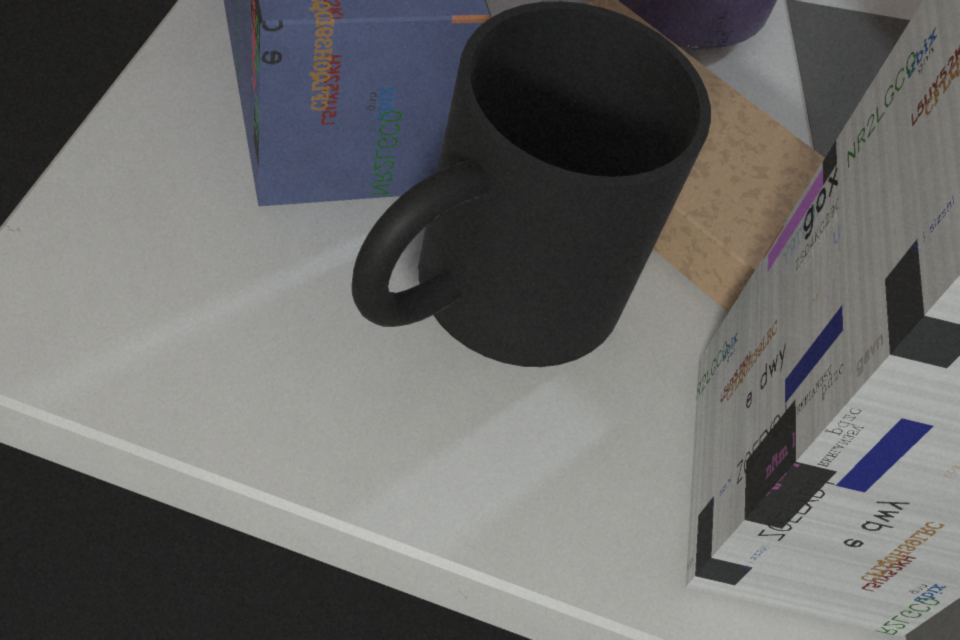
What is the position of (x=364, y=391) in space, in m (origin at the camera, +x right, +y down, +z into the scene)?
(-0.034, 0.021, 0.323)

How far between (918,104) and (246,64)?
0.675 feet

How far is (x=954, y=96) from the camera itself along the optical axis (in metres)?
0.206

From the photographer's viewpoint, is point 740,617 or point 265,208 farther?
point 265,208

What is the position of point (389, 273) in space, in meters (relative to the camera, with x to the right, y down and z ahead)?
(-0.023, -0.012, 0.282)

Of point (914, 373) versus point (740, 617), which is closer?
point (914, 373)

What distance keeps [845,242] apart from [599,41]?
0.105 m

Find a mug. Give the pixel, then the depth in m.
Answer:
(527, 216), 0.283 m

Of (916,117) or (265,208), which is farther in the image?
(265,208)

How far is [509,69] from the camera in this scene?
0.318 meters

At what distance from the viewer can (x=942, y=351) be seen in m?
0.203

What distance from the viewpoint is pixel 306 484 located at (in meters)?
0.303

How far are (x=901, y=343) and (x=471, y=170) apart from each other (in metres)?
0.118

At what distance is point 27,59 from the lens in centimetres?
129.9

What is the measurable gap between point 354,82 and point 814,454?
16.8cm

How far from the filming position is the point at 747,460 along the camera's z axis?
0.276m

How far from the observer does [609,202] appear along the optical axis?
0.275m

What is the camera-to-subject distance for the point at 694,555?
302mm
